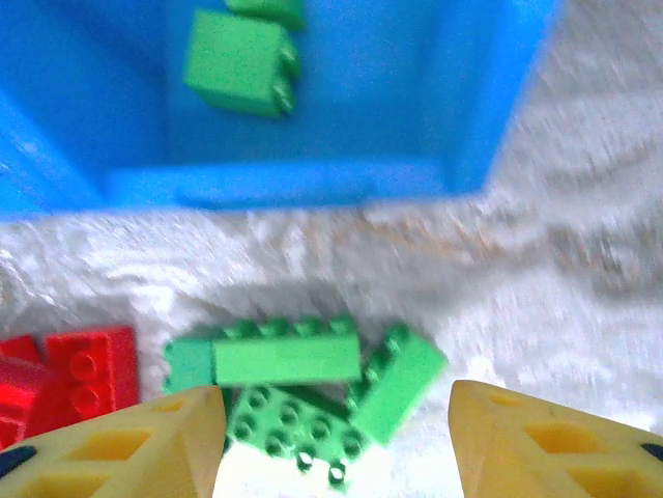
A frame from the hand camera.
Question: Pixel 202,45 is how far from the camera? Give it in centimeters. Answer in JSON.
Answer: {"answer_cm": 17.1}

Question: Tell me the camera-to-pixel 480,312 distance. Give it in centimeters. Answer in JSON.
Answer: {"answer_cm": 20.1}

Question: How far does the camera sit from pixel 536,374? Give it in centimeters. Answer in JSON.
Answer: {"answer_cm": 20.0}

